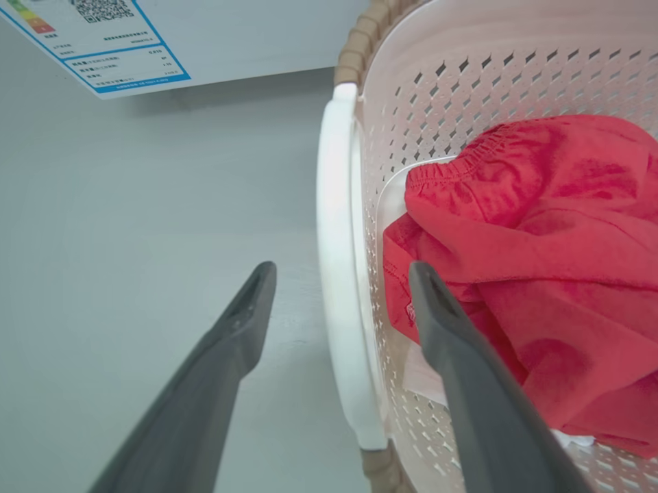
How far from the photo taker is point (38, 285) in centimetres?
26.4

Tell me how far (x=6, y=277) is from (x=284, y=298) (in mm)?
227

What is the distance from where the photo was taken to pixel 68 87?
0.296 meters

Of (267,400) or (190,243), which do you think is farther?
(190,243)

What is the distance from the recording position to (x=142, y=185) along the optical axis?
11.00 inches

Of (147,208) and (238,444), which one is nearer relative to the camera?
(238,444)

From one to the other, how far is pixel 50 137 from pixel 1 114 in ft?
0.183

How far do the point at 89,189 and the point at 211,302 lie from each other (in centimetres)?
14.1

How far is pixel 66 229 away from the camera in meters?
0.273

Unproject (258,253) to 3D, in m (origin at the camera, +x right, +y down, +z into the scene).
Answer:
(-0.055, 0.006, 0.267)

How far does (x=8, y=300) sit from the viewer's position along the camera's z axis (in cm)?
26.2

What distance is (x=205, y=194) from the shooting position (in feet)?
0.911

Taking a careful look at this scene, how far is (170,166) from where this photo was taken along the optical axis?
11.11 inches

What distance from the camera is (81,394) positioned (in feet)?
0.812

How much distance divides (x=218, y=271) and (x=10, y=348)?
6.83 inches

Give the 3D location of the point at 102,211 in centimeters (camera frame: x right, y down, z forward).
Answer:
(-18.4, -2.8, 27.6)

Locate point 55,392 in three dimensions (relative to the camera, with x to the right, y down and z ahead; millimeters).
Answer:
(-208, 111, 248)

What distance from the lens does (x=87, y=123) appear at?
289 mm

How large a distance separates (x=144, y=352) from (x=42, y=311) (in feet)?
0.298

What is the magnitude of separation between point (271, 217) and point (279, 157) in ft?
0.169

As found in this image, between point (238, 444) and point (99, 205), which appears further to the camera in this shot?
point (99, 205)
